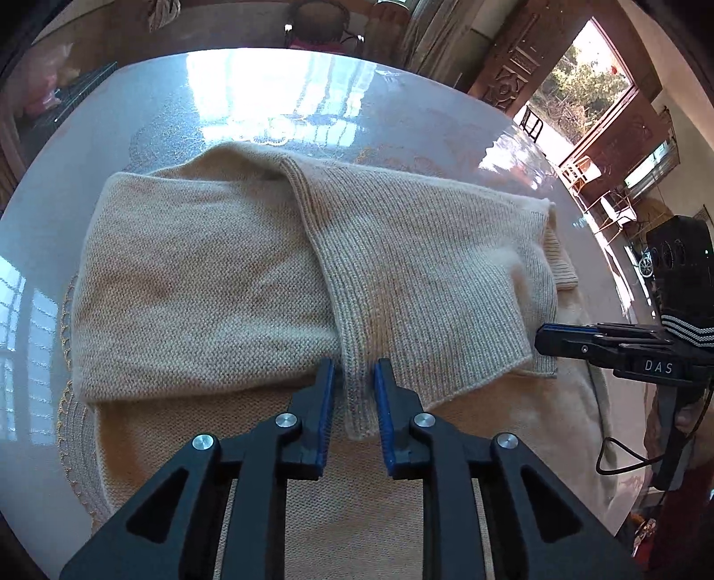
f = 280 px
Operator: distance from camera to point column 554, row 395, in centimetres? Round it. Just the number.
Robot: 17
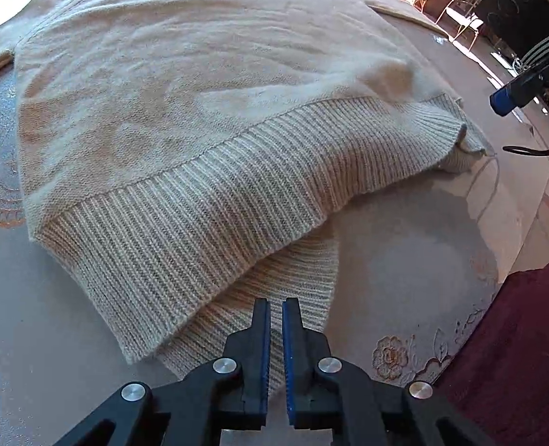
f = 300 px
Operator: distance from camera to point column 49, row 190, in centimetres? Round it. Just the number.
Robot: 12
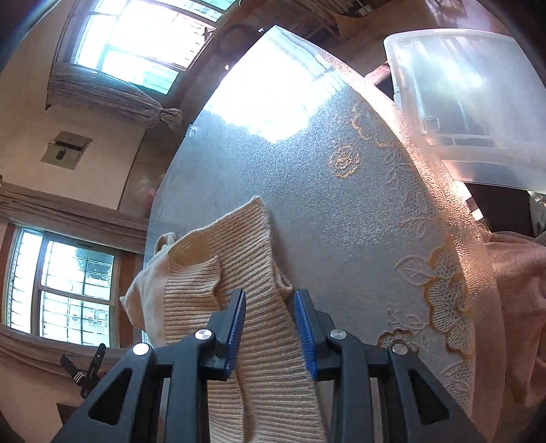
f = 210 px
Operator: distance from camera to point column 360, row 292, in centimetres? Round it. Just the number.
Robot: 12
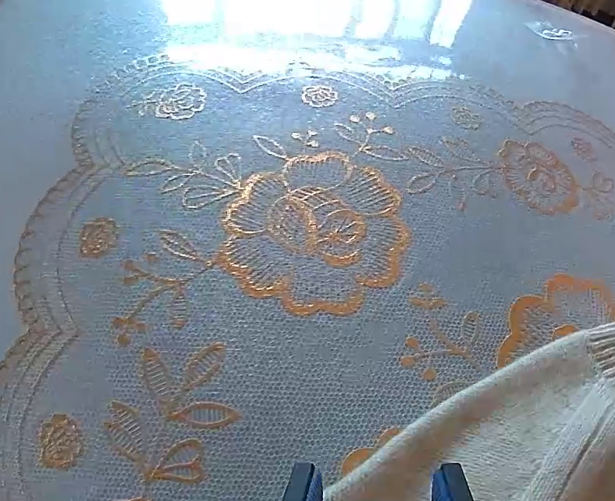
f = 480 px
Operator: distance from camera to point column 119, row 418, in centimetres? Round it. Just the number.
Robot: 18
